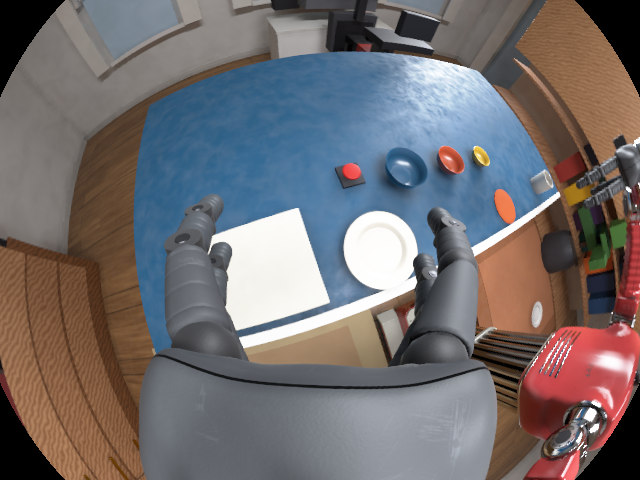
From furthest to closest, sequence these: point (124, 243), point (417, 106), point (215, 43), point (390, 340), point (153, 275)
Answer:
point (215, 43)
point (124, 243)
point (390, 340)
point (417, 106)
point (153, 275)

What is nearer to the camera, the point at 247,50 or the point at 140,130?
the point at 140,130

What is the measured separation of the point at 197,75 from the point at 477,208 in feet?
9.276

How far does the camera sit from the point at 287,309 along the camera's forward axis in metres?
0.419

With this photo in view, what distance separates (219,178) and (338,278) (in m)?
0.390

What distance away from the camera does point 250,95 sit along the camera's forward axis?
569 mm

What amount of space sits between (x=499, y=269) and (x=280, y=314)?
1.773 meters

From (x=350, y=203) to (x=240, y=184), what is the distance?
0.277m

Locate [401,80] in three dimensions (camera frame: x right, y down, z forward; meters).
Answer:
(0.332, -0.650, 0.644)

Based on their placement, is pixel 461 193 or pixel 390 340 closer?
pixel 461 193

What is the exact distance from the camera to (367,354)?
1101 millimetres

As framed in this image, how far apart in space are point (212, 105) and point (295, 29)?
1304 millimetres

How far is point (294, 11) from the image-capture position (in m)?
1.308

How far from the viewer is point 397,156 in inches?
20.32

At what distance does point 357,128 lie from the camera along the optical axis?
1.819ft

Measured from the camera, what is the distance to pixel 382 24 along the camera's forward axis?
1212mm

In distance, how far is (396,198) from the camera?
1.669 feet

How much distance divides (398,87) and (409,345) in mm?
891

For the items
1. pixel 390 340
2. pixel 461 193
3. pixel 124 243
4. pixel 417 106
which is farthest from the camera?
pixel 124 243

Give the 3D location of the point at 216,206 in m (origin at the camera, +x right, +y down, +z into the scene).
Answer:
(-0.062, -0.020, 0.115)

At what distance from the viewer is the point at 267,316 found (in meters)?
0.413

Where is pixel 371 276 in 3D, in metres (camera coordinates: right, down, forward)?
(0.112, 0.079, 0.444)

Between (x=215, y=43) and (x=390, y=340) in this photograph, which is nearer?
(x=390, y=340)
